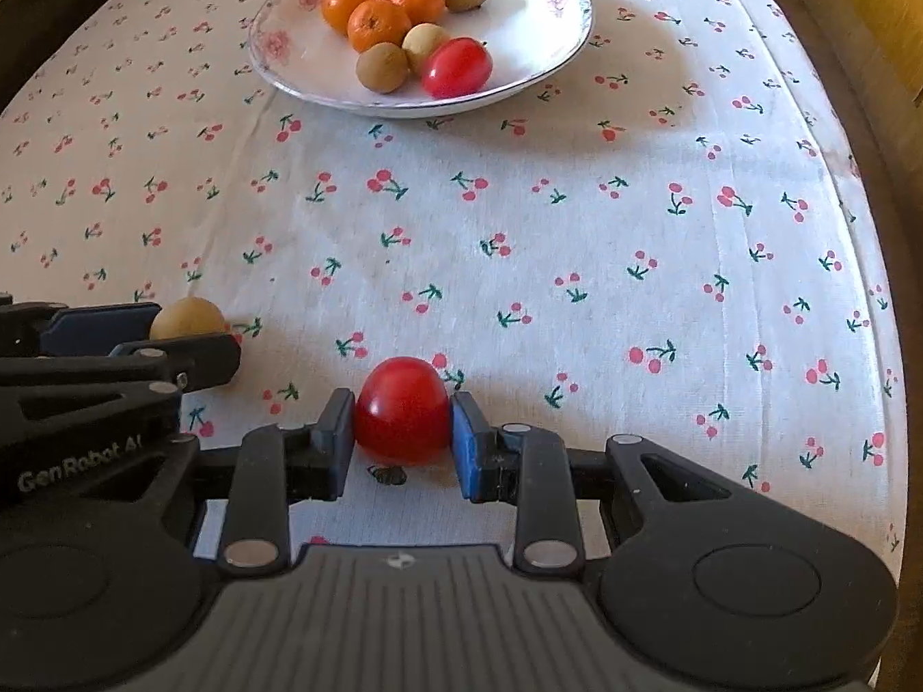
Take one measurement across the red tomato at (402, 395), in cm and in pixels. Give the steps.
Physical size ≈ 3.0 cm
Edge pixels: (402, 356), (402, 464)
Size in the image = 464 - 356 = 108 px
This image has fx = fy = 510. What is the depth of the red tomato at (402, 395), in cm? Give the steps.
Depth = focal length × physical size / size in the image = 510 × 3.0 / 108 = 14.2 cm
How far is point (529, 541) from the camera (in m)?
0.060
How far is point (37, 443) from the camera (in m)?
0.072
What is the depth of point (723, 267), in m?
0.181
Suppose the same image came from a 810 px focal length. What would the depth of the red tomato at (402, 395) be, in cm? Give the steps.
Depth = focal length × physical size / size in the image = 810 × 3.0 / 108 = 22.5 cm
